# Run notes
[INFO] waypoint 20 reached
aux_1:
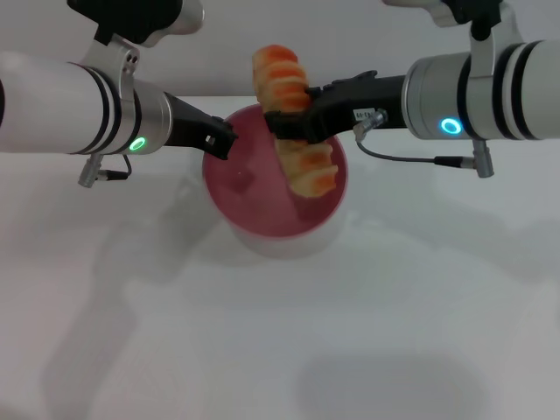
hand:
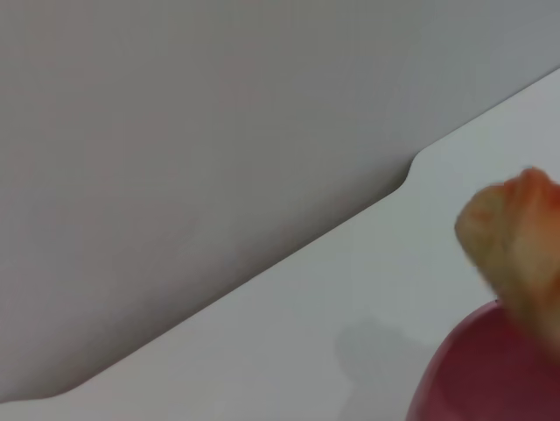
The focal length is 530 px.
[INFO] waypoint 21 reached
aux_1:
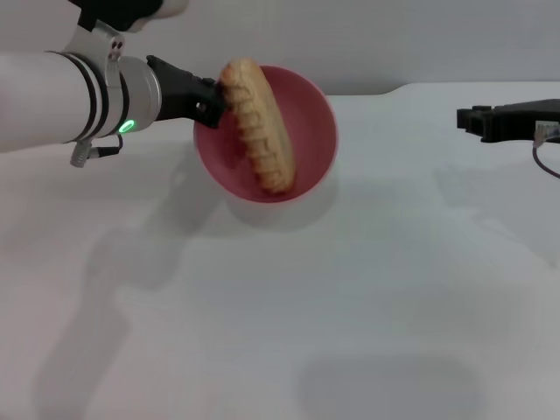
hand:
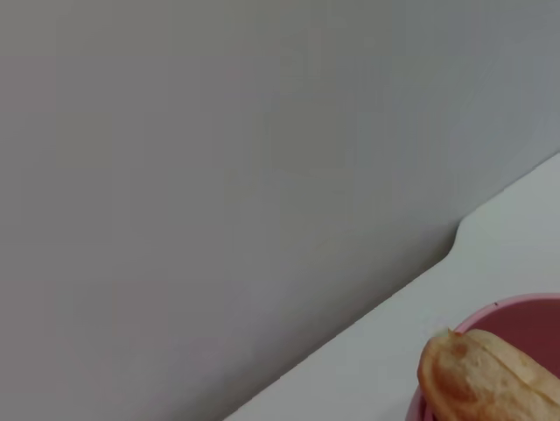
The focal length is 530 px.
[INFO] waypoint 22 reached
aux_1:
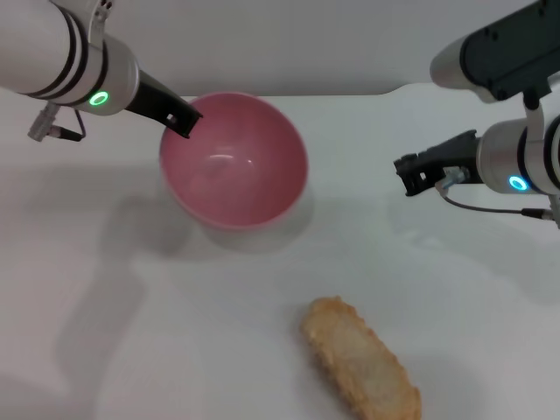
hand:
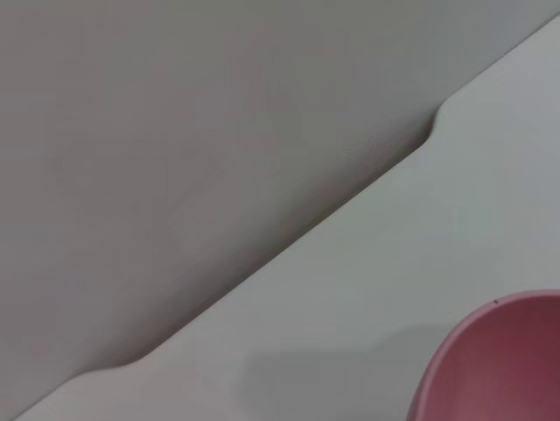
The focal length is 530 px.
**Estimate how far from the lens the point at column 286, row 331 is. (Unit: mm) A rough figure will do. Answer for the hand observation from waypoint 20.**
376 mm

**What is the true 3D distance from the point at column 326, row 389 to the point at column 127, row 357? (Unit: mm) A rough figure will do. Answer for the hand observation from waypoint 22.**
167 mm

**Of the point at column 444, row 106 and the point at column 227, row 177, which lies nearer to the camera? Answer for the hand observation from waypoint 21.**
The point at column 227, row 177

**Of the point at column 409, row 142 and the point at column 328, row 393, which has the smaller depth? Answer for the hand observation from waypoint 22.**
The point at column 328, row 393

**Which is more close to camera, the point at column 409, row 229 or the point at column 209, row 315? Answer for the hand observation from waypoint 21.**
The point at column 209, row 315

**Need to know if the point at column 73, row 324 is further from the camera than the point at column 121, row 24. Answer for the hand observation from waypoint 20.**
Yes

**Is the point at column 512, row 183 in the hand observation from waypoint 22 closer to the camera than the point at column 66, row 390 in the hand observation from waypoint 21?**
No

